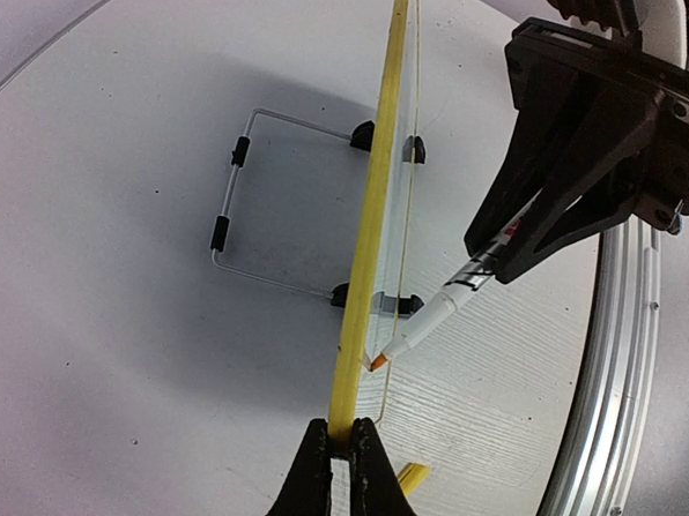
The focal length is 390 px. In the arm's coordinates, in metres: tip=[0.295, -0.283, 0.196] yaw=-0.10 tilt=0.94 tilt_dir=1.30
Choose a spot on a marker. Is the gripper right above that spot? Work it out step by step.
Marker: at (479, 270)
Where the gripper would land: (290, 422)
Offset right in the image ≈ 0.048 m
Offset up in the image ≈ 0.050 m
Image right, in the arm's axes = (cos(yaw), sin(yaw)) = (cos(-0.10), sin(-0.10)) = (0.995, -0.100)
Image up, in the arm's axes = (-sin(yaw), cos(yaw)) = (0.100, 0.995)
Move = offset right × image right + offset up × image up = 0.048 × (0.995, -0.100) + 0.050 × (0.100, 0.995) = (0.053, 0.045) m
Goal = tip + move = (0.295, -0.283) + (0.053, 0.045) = (0.348, -0.238) m
Length of the move = √(0.053² + 0.045²) = 0.070 m
Lined up (within 0.02 m)? 0.070 ≥ 0.02, so no
